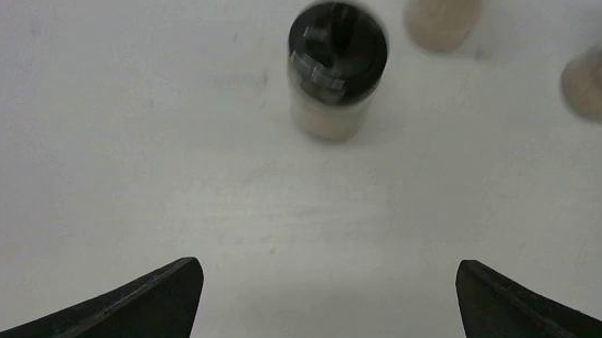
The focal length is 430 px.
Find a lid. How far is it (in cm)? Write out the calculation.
Location: (339, 48)
Edges: (338, 1), (338, 105)
Size in the image = 105 − 1 = 104 px
True size ≈ 6.7 cm
Distance from the camera = focal length × true size / size in the image = 430 × 6.7 / 104 = 27.7 cm
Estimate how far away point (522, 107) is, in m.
0.400
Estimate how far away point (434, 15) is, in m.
0.403
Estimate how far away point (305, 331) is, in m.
0.354
